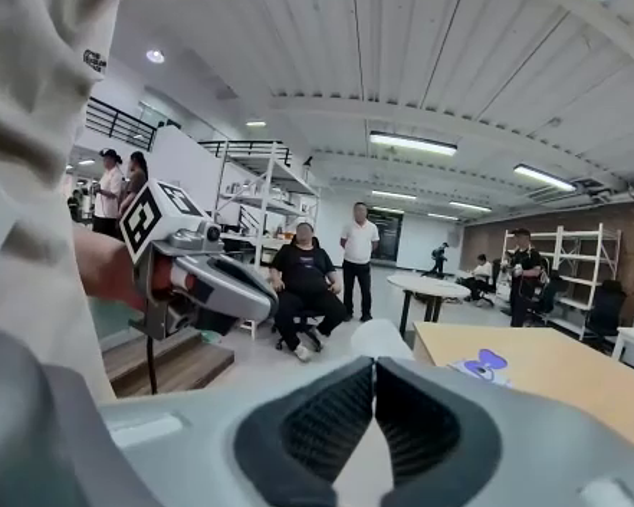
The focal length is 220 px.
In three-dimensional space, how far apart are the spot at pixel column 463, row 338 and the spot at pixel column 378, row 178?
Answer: Roughly 16.9 feet.
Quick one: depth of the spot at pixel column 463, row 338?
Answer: Roughly 2.9 feet.
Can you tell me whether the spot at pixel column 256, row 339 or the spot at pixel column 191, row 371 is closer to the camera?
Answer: The spot at pixel column 191, row 371.
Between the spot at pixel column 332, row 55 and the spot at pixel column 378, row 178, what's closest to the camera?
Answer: The spot at pixel column 332, row 55.
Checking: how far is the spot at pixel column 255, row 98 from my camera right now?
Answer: Roughly 8.0 feet.
